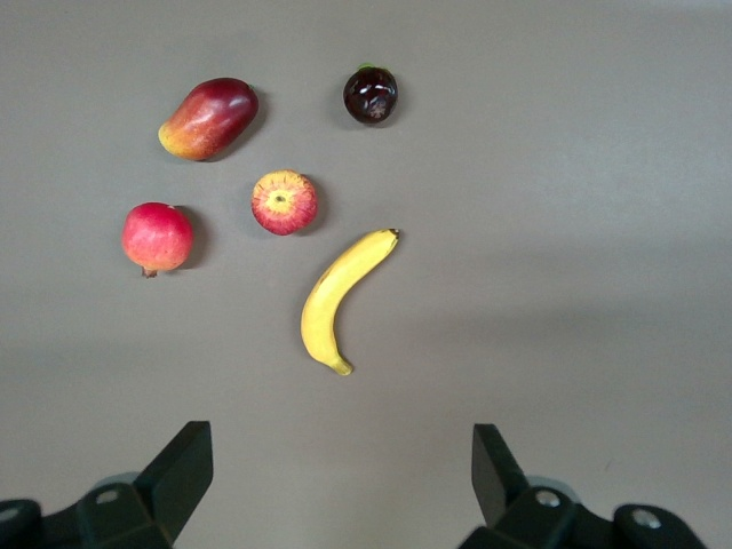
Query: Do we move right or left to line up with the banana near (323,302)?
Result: Hmm, left.
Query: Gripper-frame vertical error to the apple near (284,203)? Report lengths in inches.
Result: Move the gripper 4.6 in up.
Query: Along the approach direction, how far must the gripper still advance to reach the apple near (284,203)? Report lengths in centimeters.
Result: 33.1 cm more.
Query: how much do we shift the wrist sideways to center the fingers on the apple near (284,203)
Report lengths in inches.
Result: 3.3 in left, roughly.
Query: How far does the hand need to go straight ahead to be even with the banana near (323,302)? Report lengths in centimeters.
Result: About 36.0 cm.
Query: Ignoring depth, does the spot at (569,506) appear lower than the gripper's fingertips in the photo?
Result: Yes.
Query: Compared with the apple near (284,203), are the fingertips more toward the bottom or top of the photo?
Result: The fingertips are nearer the bottom of the photo than the apple near (284,203).
